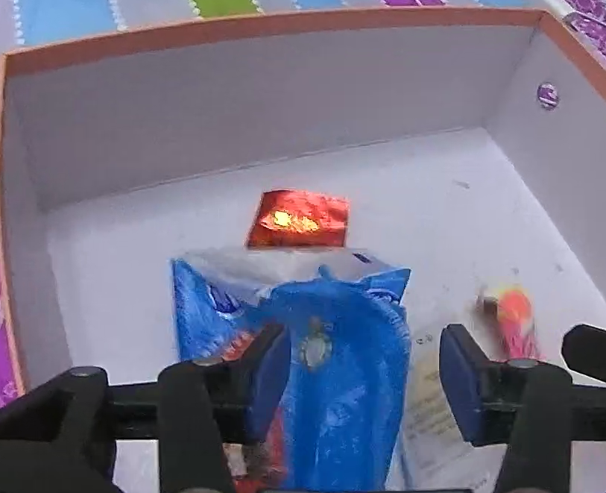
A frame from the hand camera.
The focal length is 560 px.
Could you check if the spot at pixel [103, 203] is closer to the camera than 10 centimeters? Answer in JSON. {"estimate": false}
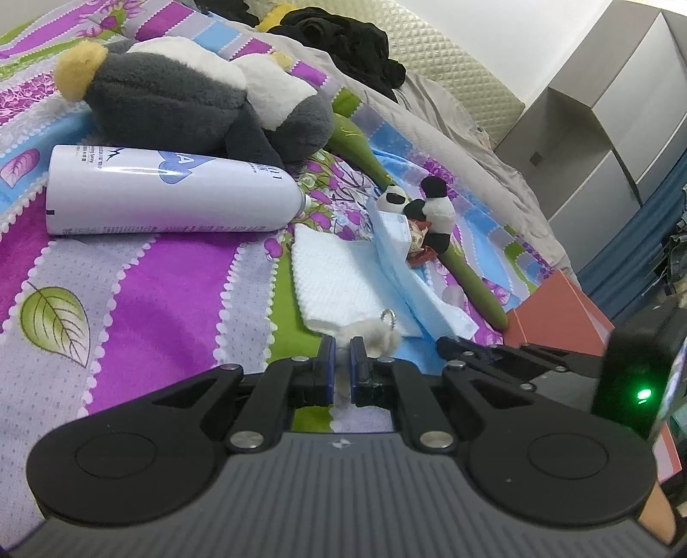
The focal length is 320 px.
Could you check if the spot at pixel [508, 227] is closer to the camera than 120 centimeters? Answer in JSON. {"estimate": true}
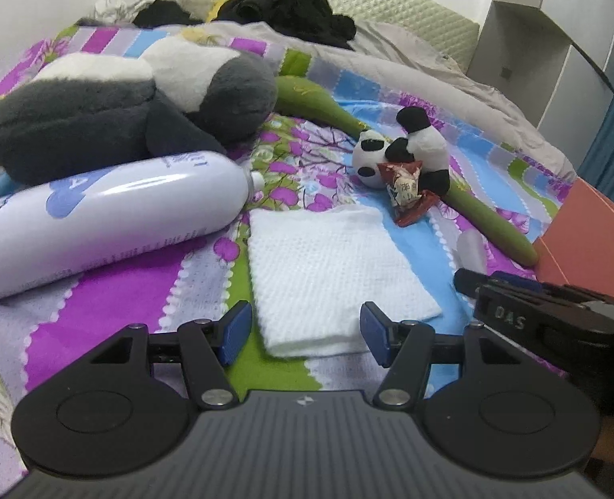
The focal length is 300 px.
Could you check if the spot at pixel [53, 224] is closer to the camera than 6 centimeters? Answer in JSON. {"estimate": false}
